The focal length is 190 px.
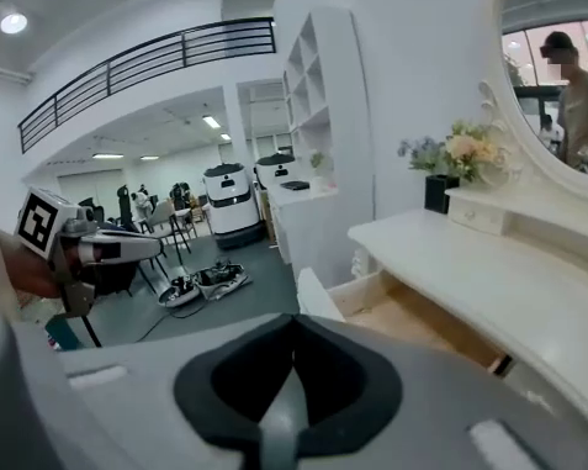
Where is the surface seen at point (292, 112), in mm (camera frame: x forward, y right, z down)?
(1496, -10, -1108)

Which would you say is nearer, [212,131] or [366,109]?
[366,109]

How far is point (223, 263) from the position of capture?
2.050 m

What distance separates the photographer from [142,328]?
48.70 inches

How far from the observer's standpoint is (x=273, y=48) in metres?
2.247

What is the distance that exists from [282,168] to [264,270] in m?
1.267

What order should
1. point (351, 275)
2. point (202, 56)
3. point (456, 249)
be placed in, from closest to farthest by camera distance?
point (456, 249) < point (351, 275) < point (202, 56)

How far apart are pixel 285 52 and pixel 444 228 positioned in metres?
3.061

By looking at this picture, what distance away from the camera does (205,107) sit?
2927 mm

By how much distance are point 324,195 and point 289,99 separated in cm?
118.5

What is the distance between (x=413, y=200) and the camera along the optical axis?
2.626 ft

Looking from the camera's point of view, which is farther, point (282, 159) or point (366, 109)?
point (282, 159)

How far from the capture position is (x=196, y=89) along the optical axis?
2.243 meters

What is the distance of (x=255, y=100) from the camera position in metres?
3.260

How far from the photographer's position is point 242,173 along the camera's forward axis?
7.375ft

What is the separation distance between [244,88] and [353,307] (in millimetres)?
3574

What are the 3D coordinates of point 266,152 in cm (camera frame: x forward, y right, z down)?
(410.9, -64.0, -193.9)

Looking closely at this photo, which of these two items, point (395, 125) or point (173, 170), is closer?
point (395, 125)

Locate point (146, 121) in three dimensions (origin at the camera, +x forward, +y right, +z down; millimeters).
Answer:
(2652, -2865, -2138)

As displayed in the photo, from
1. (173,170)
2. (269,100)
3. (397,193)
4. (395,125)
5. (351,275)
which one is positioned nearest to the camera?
(395,125)

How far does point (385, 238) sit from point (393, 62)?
33.15 inches

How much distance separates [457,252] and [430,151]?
42.5 centimetres

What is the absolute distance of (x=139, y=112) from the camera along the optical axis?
2.238 metres
